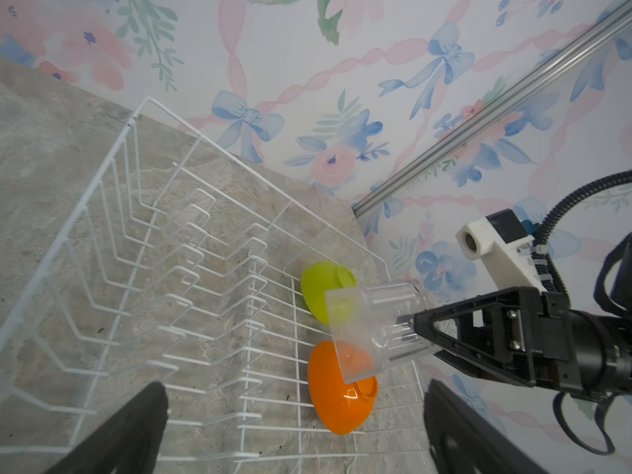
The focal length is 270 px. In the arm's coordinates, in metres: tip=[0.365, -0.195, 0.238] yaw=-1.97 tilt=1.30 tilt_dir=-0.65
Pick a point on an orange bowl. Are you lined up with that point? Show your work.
Orange bowl: pixel (343, 402)
Where the gripper would land if it went straight down: (111, 459)
Gap right in the image ≈ 0.231 m
Gap up in the image ≈ 0.064 m
Image right, in the arm's axes = (cos(yaw), sin(yaw)) = (cos(-1.97), sin(-1.97)) = (-0.389, -0.921)
Image up, in the arm's axes = (-sin(yaw), cos(yaw)) = (0.921, -0.389)
Move = gap right × image right + gap up × image up = 0.231 × (-0.389, -0.921) + 0.064 × (0.921, -0.389) = (-0.031, -0.238) m
Target = tip + move = (0.365, -0.195) + (-0.031, -0.238) = (0.334, -0.433) m
Distance to move = √((-0.031)² + (-0.238)²) = 0.240 m
Lined up (within 0.02 m)? 0.240 ≥ 0.02, so no
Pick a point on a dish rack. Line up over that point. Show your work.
Dish rack: pixel (161, 293)
Where the gripper would land if it went straight down: (111, 459)
Gap right in the image ≈ -0.009 m (measured in the arm's xy plane; from this camera angle, the point appears right of the landing spot)
Gap up in the image ≈ 0.144 m
Image right, in the arm's axes = (cos(yaw), sin(yaw)) = (cos(-1.97), sin(-1.97)) = (-0.389, -0.921)
Image up, in the arm's axes = (-sin(yaw), cos(yaw)) = (0.921, -0.389)
Move = gap right × image right + gap up × image up = -0.009 × (-0.389, -0.921) + 0.144 × (0.921, -0.389) = (0.136, -0.048) m
Target = tip + move = (0.365, -0.195) + (0.136, -0.048) = (0.501, -0.243) m
Distance to move = √(0.136² + (-0.048)²) = 0.144 m
Lined up before moving (within 0.02 m)? 0.144 ≥ 0.02, so no
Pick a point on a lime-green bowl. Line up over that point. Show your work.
Lime-green bowl: pixel (327, 275)
Where the gripper would land if it went straight down: (111, 459)
Gap right in the image ≈ 0.210 m
Gap up in the image ≈ 0.234 m
Image right, in the arm's axes = (cos(yaw), sin(yaw)) = (cos(-1.97), sin(-1.97)) = (-0.389, -0.921)
Image up, in the arm's axes = (-sin(yaw), cos(yaw)) = (0.921, -0.389)
Move = gap right × image right + gap up × image up = 0.210 × (-0.389, -0.921) + 0.234 × (0.921, -0.389) = (0.134, -0.284) m
Target = tip + move = (0.365, -0.195) + (0.134, -0.284) = (0.499, -0.479) m
Distance to move = √(0.134² + (-0.284)²) = 0.314 m
Lined up before moving (within 0.02 m)? 0.314 ≥ 0.02, so no
